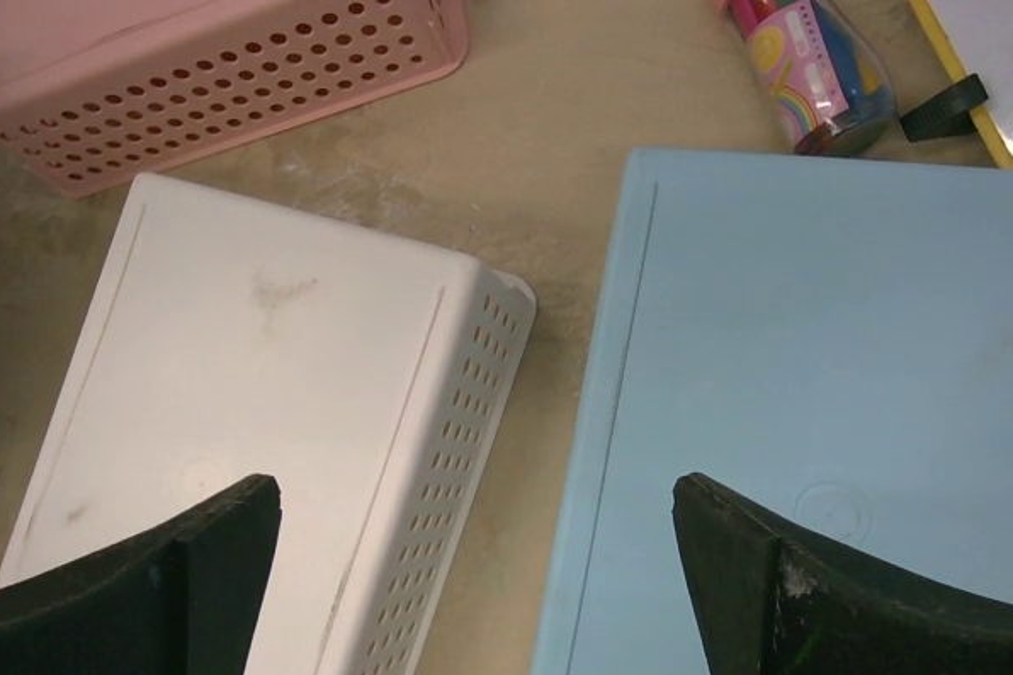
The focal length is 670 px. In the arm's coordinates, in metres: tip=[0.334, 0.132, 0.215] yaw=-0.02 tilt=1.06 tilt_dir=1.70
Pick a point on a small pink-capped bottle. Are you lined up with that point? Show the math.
Small pink-capped bottle: at (809, 60)
Spot straight below the gripper: (557, 500)
Gap right in the image ≈ 0.111 m
Gap up in the image ≈ 0.192 m
Image right, in the arm's axes = (cos(yaw), sin(yaw)) = (cos(-0.02), sin(-0.02)) = (1.000, -0.020)
Image up, in the arm's axes = (-sin(yaw), cos(yaw)) = (0.020, 1.000)
Move = gap right × image right + gap up × image up = 0.111 × (1.000, -0.020) + 0.192 × (0.020, 1.000) = (0.115, 0.190) m
Target = tip + move = (0.334, 0.132) + (0.115, 0.190) = (0.449, 0.322) m
Length of the move = √(0.115² + 0.190²) = 0.222 m
Lined up (within 0.02 m)? 0.222 ≥ 0.02, so no
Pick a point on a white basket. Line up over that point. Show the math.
White basket: at (249, 391)
Spot straight below the gripper: (557, 500)
Gap right in the image ≈ -0.137 m
Gap up in the image ≈ 0.049 m
Image right, in the arm's axes = (cos(yaw), sin(yaw)) = (cos(-0.02), sin(-0.02)) = (1.000, -0.020)
Image up, in the arm's axes = (-sin(yaw), cos(yaw)) = (0.020, 1.000)
Move = gap right × image right + gap up × image up = -0.137 × (1.000, -0.020) + 0.049 × (0.020, 1.000) = (-0.136, 0.052) m
Target = tip + move = (0.334, 0.132) + (-0.136, 0.052) = (0.198, 0.184) m
Length of the move = √((-0.136)² + 0.052²) = 0.146 m
Lined up to begin with (within 0.02 m)? 0.146 ≥ 0.02, so no
